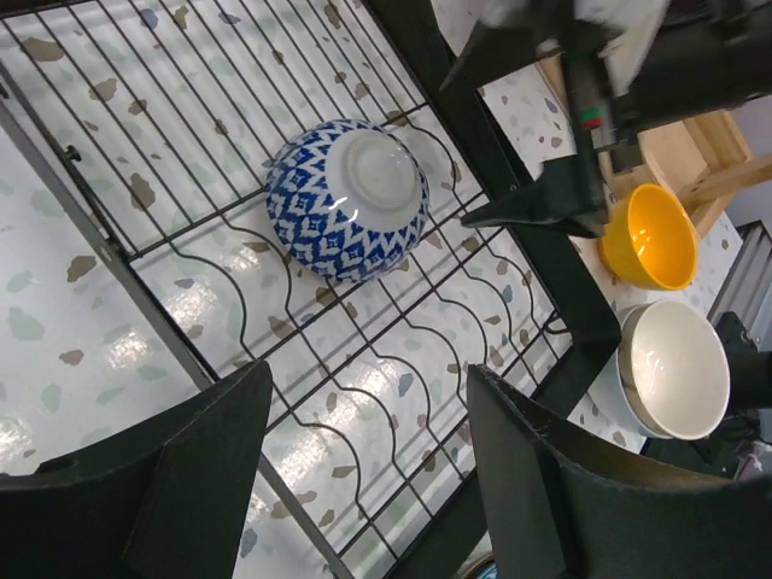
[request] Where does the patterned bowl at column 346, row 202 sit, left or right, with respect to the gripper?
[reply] left
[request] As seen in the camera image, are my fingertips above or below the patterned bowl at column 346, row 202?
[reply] below
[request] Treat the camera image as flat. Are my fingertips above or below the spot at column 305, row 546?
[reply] above
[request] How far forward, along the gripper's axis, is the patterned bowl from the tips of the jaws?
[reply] ~14.8 centimeters
